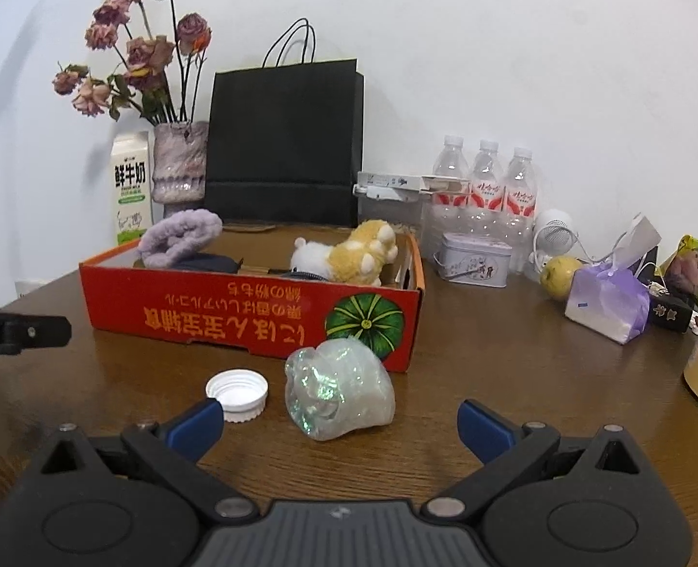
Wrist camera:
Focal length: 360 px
distance from camera to the spot at (121,90), in millimeters?
=> Approximately 515 millimetres.
The spot at (332,109) — depth, in millimeters?
=> Approximately 495 millimetres.
between the spot at (339,134) and the spot at (366,100) which is further from camera
=> The spot at (366,100).
How far from the camera would you say the spot at (155,153) is, in millimeters?
=> Approximately 554 millimetres.
